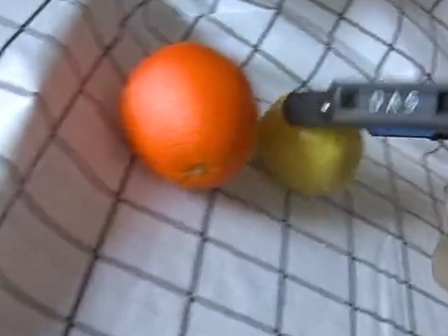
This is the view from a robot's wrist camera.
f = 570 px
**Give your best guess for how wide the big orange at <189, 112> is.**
67 millimeters

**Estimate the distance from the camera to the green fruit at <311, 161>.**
303 millimeters

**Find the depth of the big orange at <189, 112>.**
258 millimeters

